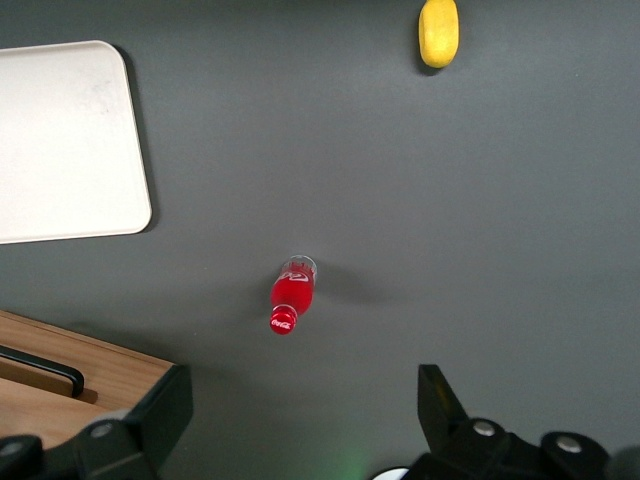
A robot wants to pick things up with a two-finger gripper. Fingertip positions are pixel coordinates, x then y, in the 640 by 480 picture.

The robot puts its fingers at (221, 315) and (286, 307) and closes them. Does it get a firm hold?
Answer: No

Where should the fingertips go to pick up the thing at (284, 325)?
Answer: [[266, 296], [305, 324]]

